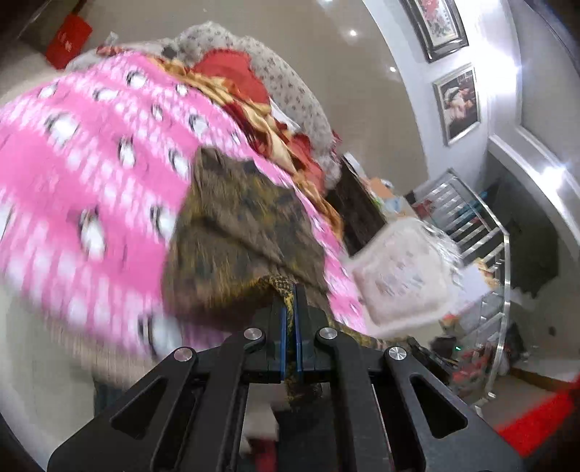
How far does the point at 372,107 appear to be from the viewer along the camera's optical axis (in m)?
1.451

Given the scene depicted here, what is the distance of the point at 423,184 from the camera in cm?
232.3

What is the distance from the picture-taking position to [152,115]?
28.7cm

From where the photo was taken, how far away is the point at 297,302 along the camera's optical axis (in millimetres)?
102

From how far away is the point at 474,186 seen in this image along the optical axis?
8.434ft

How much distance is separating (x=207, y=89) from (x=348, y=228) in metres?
1.319

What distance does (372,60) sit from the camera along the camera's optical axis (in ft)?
3.705

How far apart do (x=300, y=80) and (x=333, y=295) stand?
1.106 meters

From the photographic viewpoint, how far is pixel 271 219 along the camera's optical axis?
0.496 meters

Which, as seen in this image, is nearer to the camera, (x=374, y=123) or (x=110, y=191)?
(x=110, y=191)

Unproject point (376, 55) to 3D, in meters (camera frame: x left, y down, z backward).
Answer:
(-0.635, -1.291, -1.095)

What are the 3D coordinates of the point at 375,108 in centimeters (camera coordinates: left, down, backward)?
(-69.8, -102.6, -146.1)

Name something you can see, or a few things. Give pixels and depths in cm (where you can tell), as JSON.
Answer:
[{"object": "grey flowered quilt", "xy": [290, 91], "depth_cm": 101.6}, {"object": "metal stair rail", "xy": [482, 232]}, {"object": "brown-and-gold patterned cloth", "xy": [236, 236]}, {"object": "pink penguin blanket", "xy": [83, 153]}]

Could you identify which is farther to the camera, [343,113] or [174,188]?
[343,113]

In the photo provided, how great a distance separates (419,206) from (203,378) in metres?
3.015

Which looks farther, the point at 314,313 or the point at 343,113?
the point at 343,113

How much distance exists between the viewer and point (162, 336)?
16.8cm

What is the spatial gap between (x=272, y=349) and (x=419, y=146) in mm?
2416
